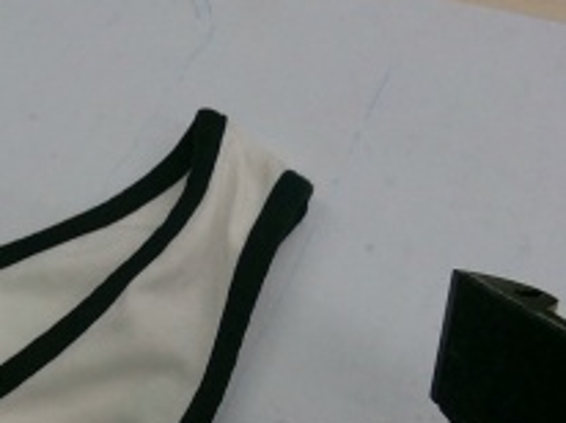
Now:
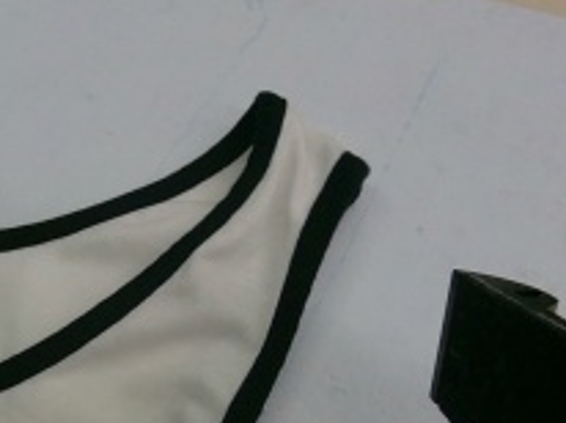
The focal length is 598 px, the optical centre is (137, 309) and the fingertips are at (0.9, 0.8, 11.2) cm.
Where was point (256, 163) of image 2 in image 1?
[195, 186]
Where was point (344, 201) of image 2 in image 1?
[285, 224]
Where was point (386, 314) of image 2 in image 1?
[333, 339]
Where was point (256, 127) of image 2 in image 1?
[195, 147]
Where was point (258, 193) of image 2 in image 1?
[197, 217]
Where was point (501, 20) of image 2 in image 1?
[456, 20]
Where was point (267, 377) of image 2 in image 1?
[205, 416]
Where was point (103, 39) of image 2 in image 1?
[47, 55]
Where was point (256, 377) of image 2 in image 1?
[194, 416]
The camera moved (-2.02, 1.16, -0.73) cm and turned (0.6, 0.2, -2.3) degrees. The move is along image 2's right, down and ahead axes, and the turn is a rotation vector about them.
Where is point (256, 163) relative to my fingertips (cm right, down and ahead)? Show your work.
Match in image 1: (195, 186)
Lens distortion: small
Corrected for the turn = (195, 186) rotated by (-0.6, -0.2, 2.3) degrees = (198, 195)
Parallax in x = 198 - 256 = -58 px
Pixels from centre = 198 - 137 = 61 px
Depth = (focal length · move right - pixels from centre · move ahead) / parallax = (598 · (-2.02) - 61 · (-0.73)) / (-58) = (-1207.96 - (-44.53)) / (-58) = -1163.43 / (-58) = 20.1 cm
Right of the camera = (x - centre x) · depth / focal length = (256 - 137) · 20.1 / 598 = 4.0 cm
Down from the camera = (y - centre y) · depth / focal length = (163 - 309) · 20.1 / 598 = -4.9 cm
From the fingertips = (right, down, depth) - fingertips = (4.0, -4.9, 20.1) - (0.9, 0.8, 11.2) = (3.1, -5.7, 8.9) cm
Between the fingers? no
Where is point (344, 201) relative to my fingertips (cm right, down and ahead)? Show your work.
Match in image 1: (285, 224)
Lens distortion: small
Corrected for the turn = (285, 224) rotated by (-0.6, -0.2, 2.3) degrees = (286, 236)
Parallax in x = 286 - 344 = -58 px
Pixels from centre = 286 - 137 = 149 px
Depth = (focal length · move right - pixels from centre · move ahead) / parallax = (598 · (-2.02) - 149 · (-0.73)) / (-58) = (-1207.96 - (-108.77)) / (-58) = -1099.19 / (-58) = 19.0 cm
Right of the camera = (x - centre x) · depth / focal length = (344 - 137) · 19.0 / 598 = 6.6 cm
Down from the camera = (y - centre y) · depth / focal length = (201 - 309) · 19.0 / 598 = -3.4 cm
From the fingertips = (right, down, depth) - fingertips = (6.6, -3.4, 19.0) - (0.9, 0.8, 11.2) = (5.7, -4.2, 7.8) cm
Between the fingers? no
